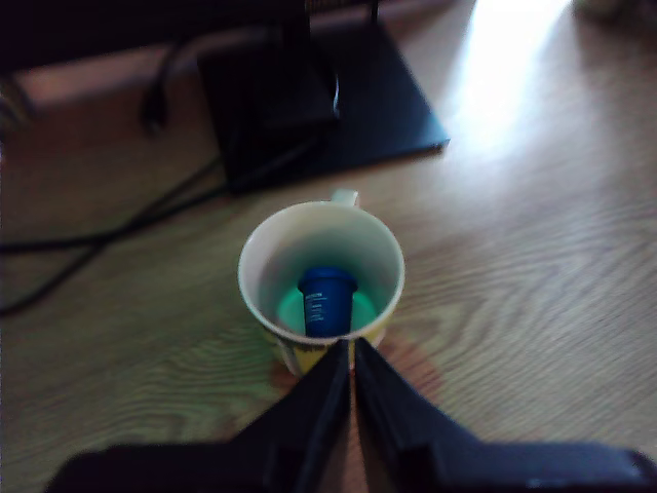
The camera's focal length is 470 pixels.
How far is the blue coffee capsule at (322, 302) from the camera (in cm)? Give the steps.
Actual size ≈ 2.7 cm
Opposite edges: (304, 302), (351, 302)
Size in pixels = 351 − 304 = 47 px
Depth = focal length × actual size / size in pixels = 470 × 2.7 / 47 = 27.0 cm
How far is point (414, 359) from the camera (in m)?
0.282
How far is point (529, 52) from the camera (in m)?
0.433
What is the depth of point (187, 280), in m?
0.316
